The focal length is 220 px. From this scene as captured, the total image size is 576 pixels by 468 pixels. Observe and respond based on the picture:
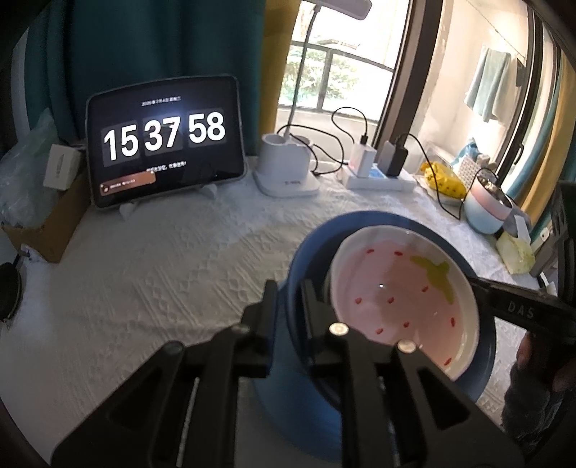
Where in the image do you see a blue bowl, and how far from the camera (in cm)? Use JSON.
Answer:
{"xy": [288, 396], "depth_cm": 12.2}

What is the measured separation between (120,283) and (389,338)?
26.6 cm

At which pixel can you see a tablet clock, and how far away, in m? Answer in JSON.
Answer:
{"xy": [162, 144], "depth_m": 0.263}

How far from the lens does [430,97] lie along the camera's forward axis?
159.4 centimetres

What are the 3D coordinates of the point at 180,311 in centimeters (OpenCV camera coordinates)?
(-10.1, 7.6, 18.5)

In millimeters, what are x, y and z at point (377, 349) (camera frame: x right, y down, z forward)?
(35, 44, 70)

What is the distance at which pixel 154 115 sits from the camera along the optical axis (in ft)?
0.800

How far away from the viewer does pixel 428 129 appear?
186.9 centimetres

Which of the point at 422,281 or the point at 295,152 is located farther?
the point at 295,152

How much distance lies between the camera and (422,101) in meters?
1.633

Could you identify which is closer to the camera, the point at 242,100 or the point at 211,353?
the point at 211,353

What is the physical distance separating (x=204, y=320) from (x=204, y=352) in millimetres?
129

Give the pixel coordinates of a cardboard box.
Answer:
[54,223]

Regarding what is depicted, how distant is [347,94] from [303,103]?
0.450 m

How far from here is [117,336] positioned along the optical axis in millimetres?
146

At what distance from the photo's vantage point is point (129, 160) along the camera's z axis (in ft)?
0.792

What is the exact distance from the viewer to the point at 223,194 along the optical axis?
321mm

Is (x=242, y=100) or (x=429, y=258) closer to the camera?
(x=429, y=258)

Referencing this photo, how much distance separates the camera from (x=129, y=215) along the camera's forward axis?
0.838ft

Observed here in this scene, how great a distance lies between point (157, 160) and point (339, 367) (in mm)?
321
